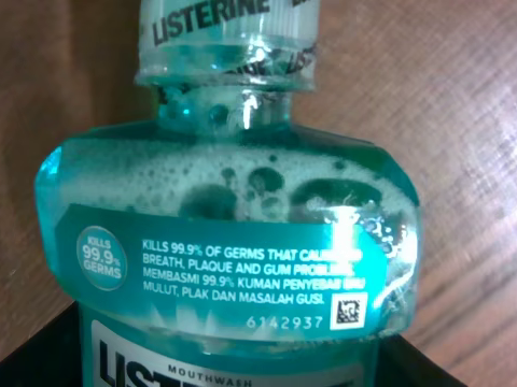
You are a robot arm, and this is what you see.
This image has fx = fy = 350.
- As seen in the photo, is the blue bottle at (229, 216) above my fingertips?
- Yes
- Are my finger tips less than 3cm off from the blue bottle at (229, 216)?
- No
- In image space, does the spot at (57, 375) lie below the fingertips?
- Yes
